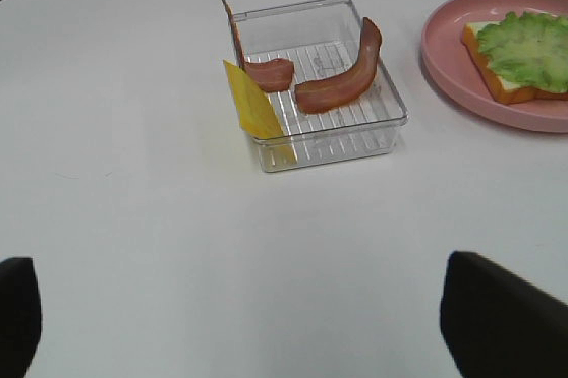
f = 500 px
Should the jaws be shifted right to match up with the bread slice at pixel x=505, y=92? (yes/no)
yes

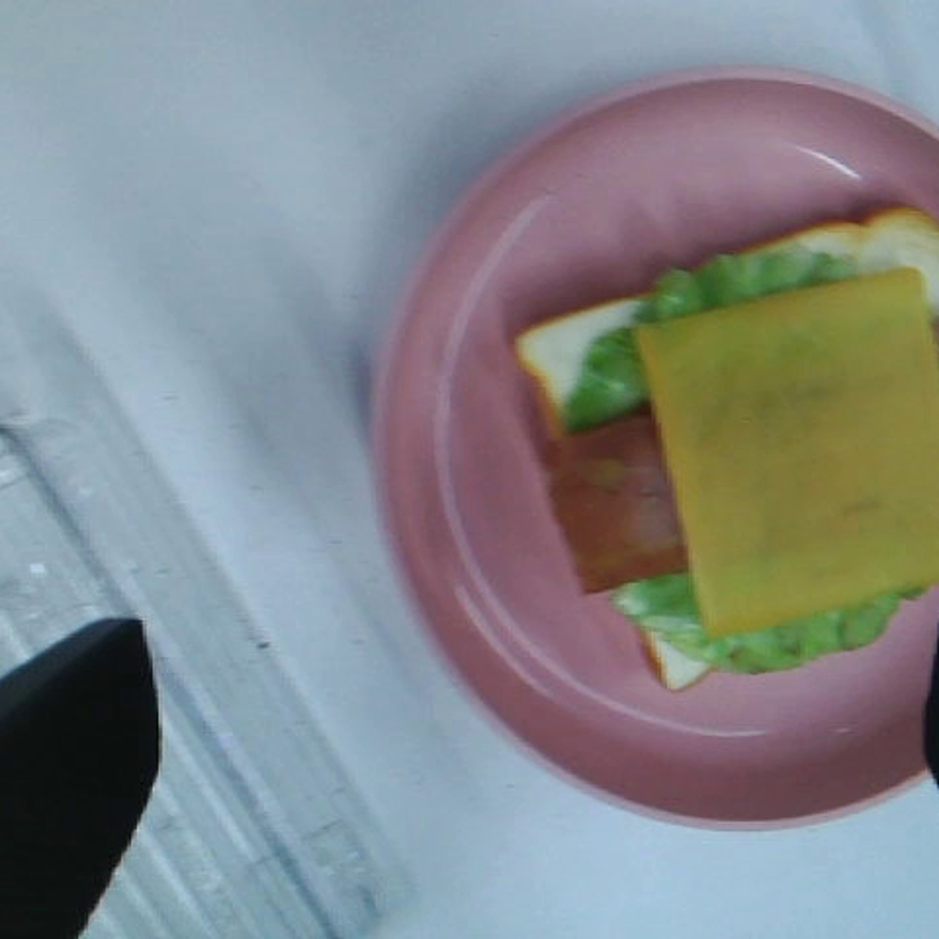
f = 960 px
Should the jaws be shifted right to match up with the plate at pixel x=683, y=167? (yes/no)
yes

